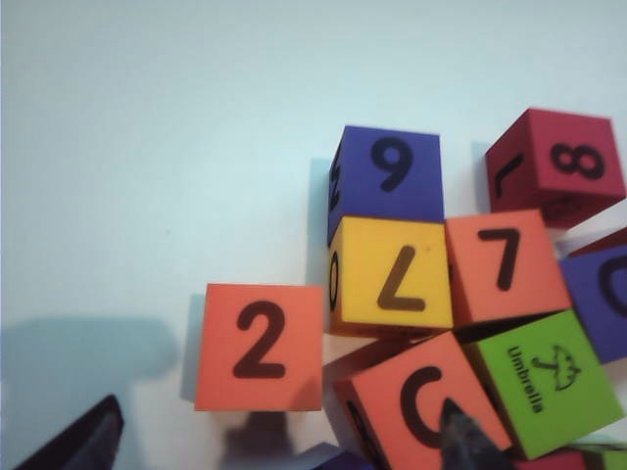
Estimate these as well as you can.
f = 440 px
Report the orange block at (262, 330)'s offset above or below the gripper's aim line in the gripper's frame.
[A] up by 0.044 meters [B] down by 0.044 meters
[B]
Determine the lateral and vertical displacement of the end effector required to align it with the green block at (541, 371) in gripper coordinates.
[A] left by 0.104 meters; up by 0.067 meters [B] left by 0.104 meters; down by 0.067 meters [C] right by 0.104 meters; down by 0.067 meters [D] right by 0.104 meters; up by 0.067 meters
[C]
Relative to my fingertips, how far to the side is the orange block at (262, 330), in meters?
Left by 0.016 meters.
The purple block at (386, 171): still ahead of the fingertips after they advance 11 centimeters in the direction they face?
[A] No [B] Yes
[B]
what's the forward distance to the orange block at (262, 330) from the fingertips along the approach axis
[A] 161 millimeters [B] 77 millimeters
[B]
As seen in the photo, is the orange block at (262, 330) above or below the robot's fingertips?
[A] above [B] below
[A]
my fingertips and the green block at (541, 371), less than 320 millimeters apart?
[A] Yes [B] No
[A]
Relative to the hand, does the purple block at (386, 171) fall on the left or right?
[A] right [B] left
[A]
